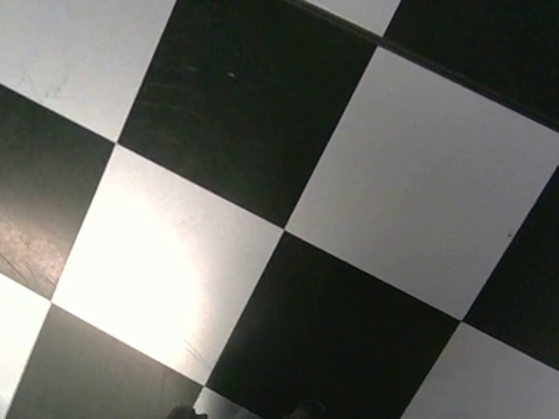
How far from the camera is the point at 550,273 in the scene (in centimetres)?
9.0

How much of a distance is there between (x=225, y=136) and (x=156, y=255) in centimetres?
2.3

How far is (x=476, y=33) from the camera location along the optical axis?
8.7 centimetres

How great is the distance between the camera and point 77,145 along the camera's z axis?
9.7 cm

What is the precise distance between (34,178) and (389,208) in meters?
0.061

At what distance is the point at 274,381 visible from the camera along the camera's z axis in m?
0.098

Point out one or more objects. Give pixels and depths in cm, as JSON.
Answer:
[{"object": "board", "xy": [138, 267], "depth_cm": 9.9}]

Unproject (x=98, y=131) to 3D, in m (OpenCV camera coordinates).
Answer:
(-0.031, -0.013, 0.096)

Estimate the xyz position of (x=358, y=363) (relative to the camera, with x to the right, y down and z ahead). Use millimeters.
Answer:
(13, 26, 96)

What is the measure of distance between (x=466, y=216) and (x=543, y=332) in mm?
22

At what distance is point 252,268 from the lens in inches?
3.78

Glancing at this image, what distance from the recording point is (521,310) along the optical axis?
92 millimetres

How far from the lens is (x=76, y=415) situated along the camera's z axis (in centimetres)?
10.5

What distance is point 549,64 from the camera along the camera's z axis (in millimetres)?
87

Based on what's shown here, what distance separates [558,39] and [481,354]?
0.049 meters
